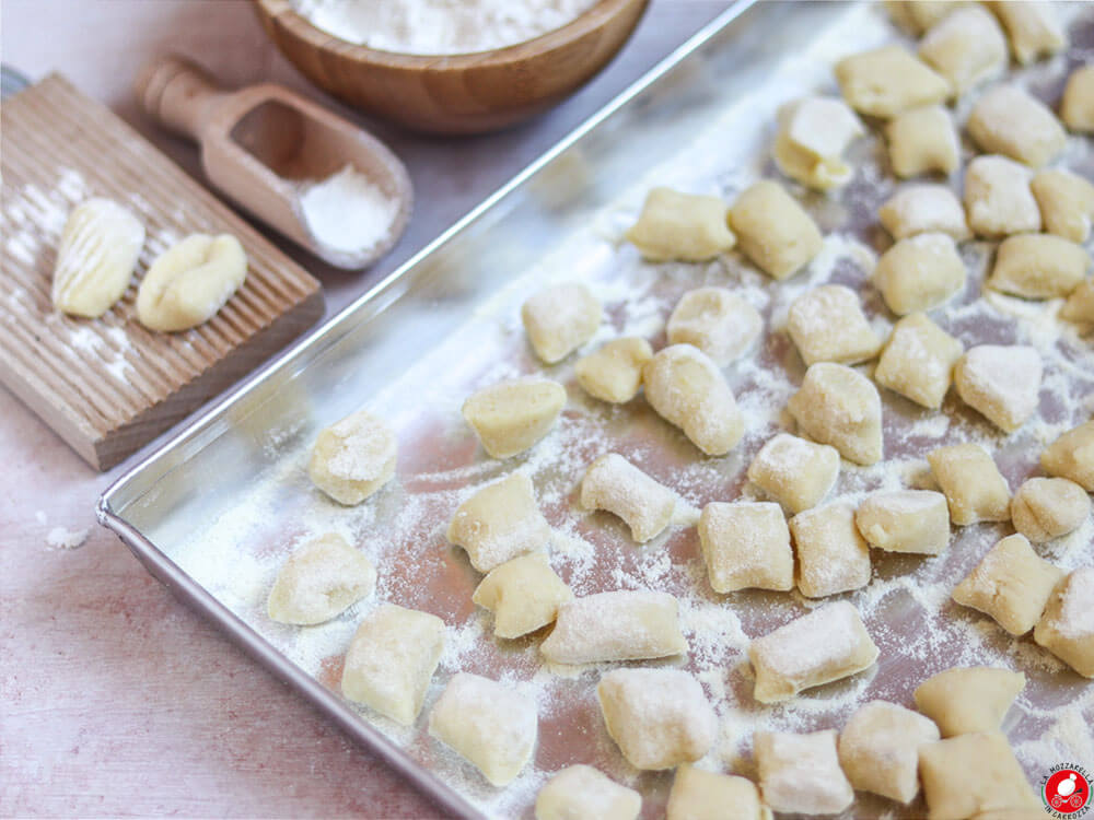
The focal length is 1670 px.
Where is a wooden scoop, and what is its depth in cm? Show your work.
Pixel: (272, 150)
Edge pixels: (141, 75), (404, 226)
Size in the image = sqrt((404 - 141)**2 + (226 - 75)**2) = 303 px
True size ~ 8.9 cm
Depth = focal length * true size / size in the image = 1670 * 8.9 / 303 = 49.1 cm
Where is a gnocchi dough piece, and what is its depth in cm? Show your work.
Pixel: (616, 628)
Edge pixels: (540, 644), (678, 620)
Size in the image = sqrt((678 - 540)**2 + (644 - 620)**2) = 140 px
True size ~ 3.4 cm
Depth = focal length * true size / size in the image = 1670 * 3.4 / 140 = 40.6 cm
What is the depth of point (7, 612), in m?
0.430
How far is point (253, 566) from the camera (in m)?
0.426
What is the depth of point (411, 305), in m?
0.457
